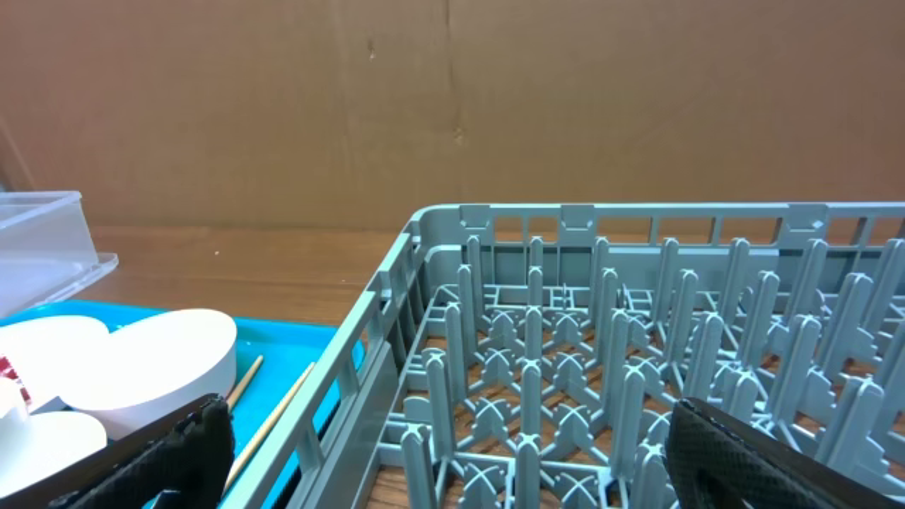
The distance from the gripper fingertips to the grey dish rack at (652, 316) is what, in millimeters? Number only. 359
The distance from the gripper fingertips to the white bowl at (161, 362) is what, in millimeters? Number only. 334
